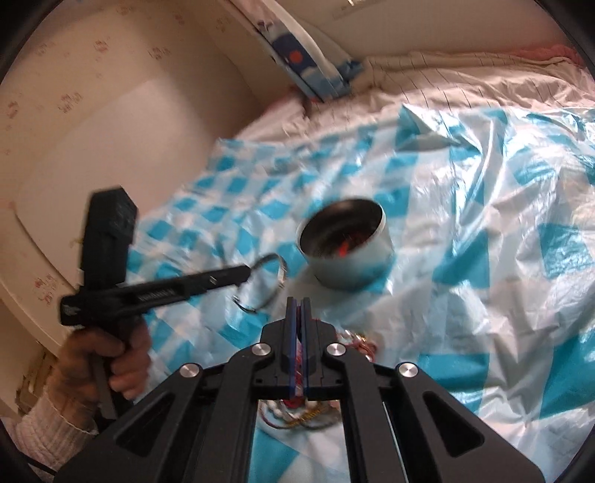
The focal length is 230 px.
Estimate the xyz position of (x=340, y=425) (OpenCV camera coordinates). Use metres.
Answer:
(0.031, 0.130, 0.130)

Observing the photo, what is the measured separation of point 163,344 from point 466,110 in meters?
0.731

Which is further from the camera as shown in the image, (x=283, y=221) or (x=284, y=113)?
(x=284, y=113)

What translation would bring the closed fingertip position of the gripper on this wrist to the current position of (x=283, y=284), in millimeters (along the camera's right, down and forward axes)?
(-20, 6, 143)

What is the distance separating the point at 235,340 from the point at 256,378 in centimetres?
19.7

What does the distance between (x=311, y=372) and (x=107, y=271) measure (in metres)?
0.159

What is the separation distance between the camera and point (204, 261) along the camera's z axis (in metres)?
0.435

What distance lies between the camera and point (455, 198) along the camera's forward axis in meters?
0.220

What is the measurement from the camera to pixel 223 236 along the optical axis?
0.448 meters

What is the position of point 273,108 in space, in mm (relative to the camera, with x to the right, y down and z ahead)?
(-105, -573, 801)

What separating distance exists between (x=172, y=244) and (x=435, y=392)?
54.1 centimetres

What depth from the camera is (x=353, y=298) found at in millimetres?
218

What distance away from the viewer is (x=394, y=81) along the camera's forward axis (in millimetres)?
641

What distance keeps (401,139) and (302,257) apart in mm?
317

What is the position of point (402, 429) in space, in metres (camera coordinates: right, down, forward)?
(0.032, 0.057, 0.050)

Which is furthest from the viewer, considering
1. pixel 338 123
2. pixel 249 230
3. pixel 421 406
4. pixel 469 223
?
pixel 338 123

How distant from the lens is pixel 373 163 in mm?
386

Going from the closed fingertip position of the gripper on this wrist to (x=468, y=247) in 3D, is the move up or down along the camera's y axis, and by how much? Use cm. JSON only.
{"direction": "up", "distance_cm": 3.8}

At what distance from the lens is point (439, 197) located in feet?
0.776

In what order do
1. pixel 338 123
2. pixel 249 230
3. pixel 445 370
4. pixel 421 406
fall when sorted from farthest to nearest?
pixel 338 123 → pixel 249 230 → pixel 445 370 → pixel 421 406

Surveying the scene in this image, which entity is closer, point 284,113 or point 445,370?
point 445,370

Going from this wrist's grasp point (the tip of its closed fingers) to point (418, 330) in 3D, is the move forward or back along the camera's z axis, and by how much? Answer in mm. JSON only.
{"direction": "forward", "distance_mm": 19}

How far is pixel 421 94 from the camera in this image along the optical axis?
0.452 metres

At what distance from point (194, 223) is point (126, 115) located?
69.9 centimetres

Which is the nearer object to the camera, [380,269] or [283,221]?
[380,269]

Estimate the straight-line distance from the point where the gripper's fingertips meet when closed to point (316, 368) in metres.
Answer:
0.056

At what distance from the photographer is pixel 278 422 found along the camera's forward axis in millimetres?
147
